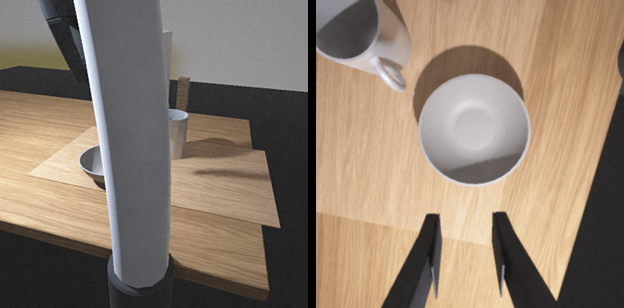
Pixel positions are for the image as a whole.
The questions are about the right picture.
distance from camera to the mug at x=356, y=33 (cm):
31.2
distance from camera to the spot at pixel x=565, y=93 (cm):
32.8
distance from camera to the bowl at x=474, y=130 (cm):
33.6
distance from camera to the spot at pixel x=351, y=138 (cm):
34.9
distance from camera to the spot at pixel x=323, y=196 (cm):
36.9
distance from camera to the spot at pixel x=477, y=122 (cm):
33.4
